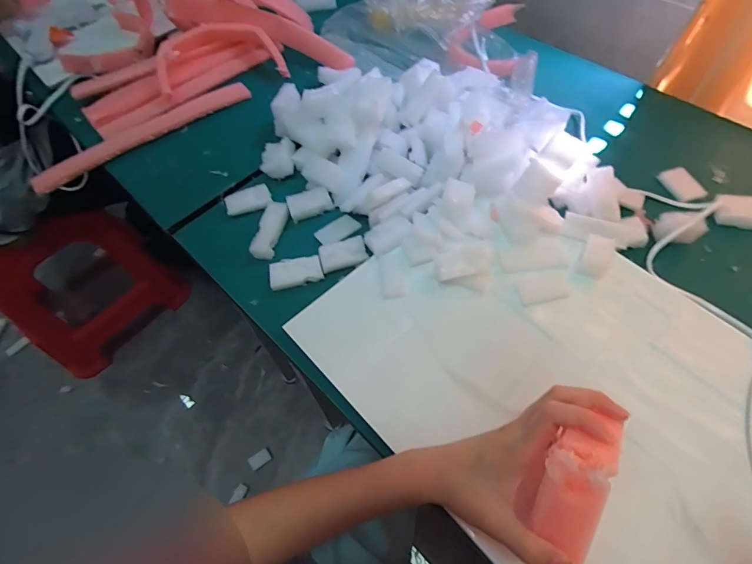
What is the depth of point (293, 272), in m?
0.431
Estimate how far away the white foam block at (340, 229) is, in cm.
46.8
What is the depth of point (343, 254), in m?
0.444
